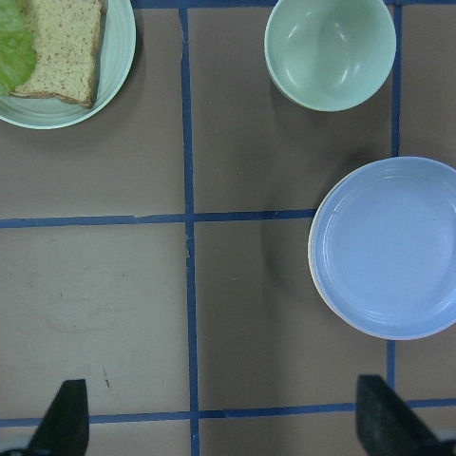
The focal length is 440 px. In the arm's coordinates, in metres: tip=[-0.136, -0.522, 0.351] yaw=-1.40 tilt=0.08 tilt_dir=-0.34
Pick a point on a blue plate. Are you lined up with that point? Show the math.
Blue plate: pixel (398, 232)
Spot straight below the gripper: (186, 266)
Offset right in the picture ≈ 0.247 m
Offset up in the picture ≈ 0.034 m
Picture right, in the arm's axes = (cos(yaw), sin(yaw)) = (cos(-1.40), sin(-1.40)) = (0.170, -0.985)
Picture up, in the arm's axes = (-sin(yaw), cos(yaw)) = (0.985, 0.170)
Move = offset right × picture right + offset up × picture up = 0.247 × (0.170, -0.985) + 0.034 × (0.985, 0.170) = (0.075, -0.238) m
New position = tip + move = (-0.136, -0.522) + (0.075, -0.238) = (-0.061, -0.760) m
Distance to move = √(0.075² + (-0.238)²) = 0.250 m
Lined up (within 0.02 m)? 0.250 ≥ 0.02, so no
